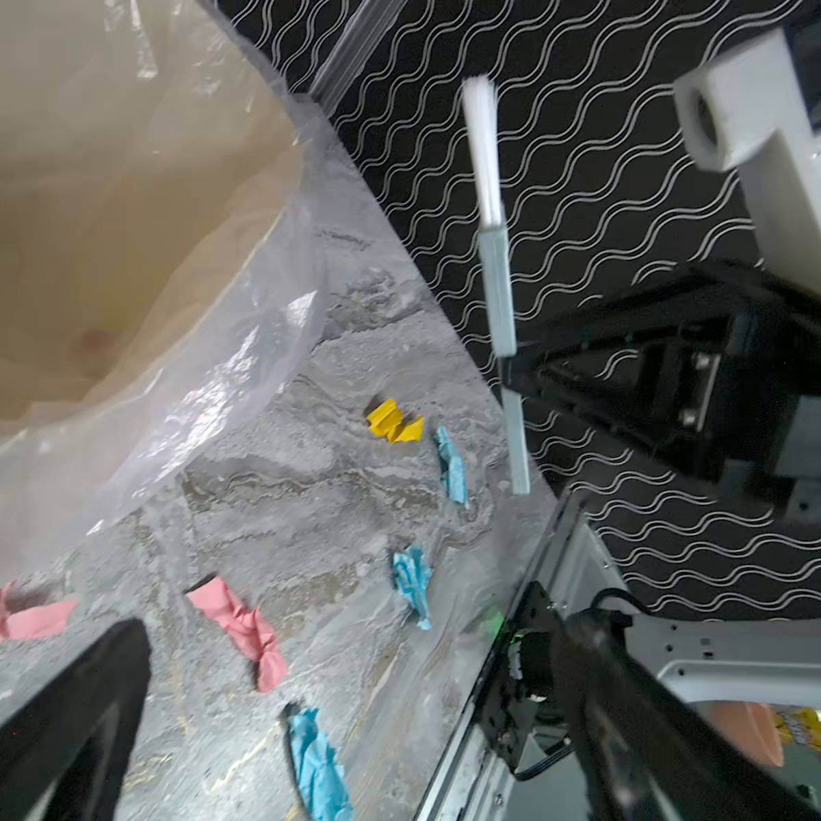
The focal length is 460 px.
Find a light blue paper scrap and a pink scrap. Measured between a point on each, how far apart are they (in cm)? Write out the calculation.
Light blue paper scrap: at (319, 771), depth ≈ 36.2 cm
Pink scrap: at (213, 596), depth ≈ 36.9 cm
Offset across the image ≈ 15.2 cm
Depth offset = 36.9 − 36.2 = 0.7 cm
Distance = √(offset across the image² + depth offset²) = √(15.2² + 0.7²) = 15.2 cm
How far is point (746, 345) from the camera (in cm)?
15.3
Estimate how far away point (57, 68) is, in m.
0.23
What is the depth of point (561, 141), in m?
0.60
